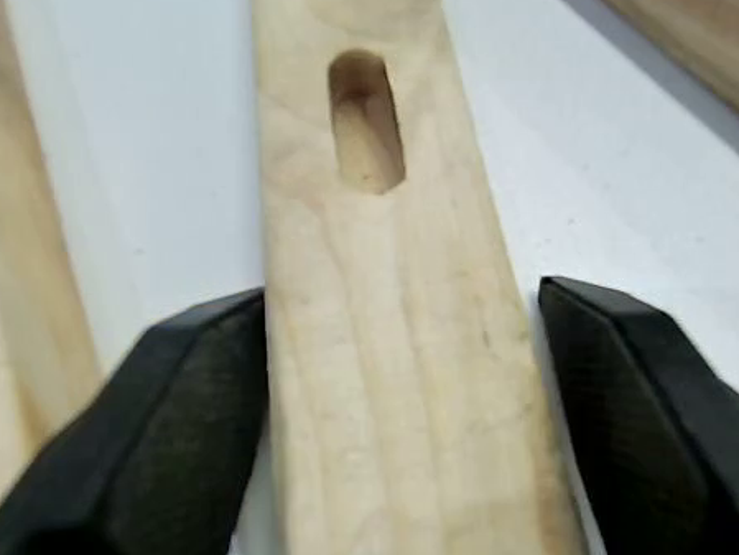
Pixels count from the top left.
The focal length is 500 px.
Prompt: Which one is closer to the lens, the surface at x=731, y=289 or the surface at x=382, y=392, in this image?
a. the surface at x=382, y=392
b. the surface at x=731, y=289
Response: a

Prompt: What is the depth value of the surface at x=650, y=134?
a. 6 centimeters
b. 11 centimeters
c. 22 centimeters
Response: b

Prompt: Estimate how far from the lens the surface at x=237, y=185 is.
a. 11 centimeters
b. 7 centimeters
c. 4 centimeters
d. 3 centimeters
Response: a

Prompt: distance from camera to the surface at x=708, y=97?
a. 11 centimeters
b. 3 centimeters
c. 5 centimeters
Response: a

